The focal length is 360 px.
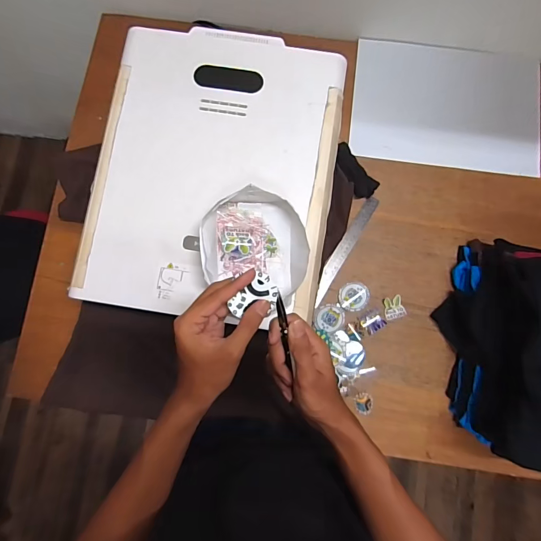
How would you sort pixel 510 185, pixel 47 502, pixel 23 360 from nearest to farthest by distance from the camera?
pixel 23 360 < pixel 510 185 < pixel 47 502

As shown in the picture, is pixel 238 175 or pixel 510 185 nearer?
pixel 238 175

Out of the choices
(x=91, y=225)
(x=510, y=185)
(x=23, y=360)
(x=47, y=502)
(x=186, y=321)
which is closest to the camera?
(x=186, y=321)

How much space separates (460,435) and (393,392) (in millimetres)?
148

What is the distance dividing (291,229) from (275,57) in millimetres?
322

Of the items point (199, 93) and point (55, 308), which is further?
point (55, 308)

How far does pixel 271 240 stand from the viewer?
1.915ft

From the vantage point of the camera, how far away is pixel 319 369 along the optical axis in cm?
39.2

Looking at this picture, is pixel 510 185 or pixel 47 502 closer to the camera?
pixel 510 185

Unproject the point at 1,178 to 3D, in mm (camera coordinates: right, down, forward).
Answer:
(-1294, -441, 1613)

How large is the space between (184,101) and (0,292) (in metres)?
0.957

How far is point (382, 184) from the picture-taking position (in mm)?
783

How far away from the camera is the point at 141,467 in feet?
1.160

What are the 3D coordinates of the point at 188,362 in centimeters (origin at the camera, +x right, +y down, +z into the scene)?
(-8.6, 9.4, 36.0)

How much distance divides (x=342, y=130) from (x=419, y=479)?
1.359m

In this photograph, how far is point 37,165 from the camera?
1.625m

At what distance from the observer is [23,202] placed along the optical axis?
158.0cm

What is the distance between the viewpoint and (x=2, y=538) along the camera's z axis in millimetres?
1327

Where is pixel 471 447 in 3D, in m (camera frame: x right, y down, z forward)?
(0.401, 0.356, 0.748)

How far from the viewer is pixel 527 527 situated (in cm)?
146.3

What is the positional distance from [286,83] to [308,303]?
38.7cm

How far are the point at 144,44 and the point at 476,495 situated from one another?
1.856m

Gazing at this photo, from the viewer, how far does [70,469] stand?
139.9 cm
